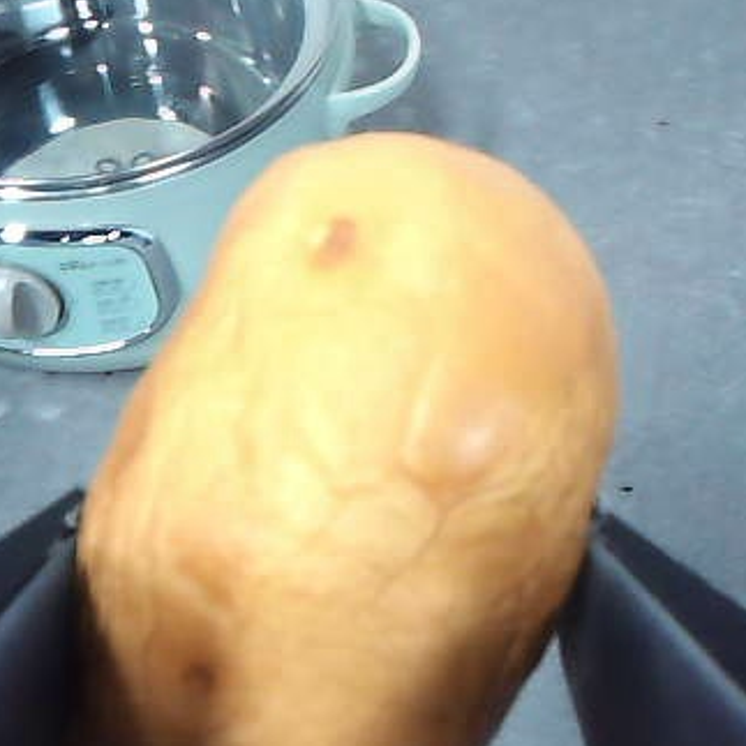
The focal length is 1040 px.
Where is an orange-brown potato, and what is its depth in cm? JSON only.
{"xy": [336, 518], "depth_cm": 9.0}
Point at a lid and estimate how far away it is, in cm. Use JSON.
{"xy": [116, 72], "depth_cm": 55.7}
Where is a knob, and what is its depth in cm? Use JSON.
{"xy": [12, 299], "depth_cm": 41.1}
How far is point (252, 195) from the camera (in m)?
0.112
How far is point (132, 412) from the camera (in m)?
0.106
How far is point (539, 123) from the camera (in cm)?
60.0
